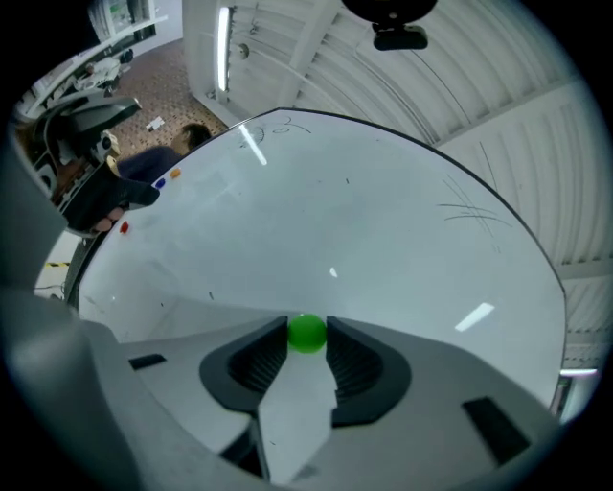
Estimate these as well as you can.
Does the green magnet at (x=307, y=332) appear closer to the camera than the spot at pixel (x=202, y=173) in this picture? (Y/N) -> Y
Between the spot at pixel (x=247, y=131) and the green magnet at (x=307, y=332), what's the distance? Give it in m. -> 0.437 meters
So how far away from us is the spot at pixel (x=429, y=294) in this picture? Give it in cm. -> 10.9 centimeters
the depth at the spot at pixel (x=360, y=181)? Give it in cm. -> 18.2 centimeters
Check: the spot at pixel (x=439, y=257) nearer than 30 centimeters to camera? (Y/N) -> Y
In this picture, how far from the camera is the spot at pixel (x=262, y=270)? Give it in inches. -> 5.2 inches
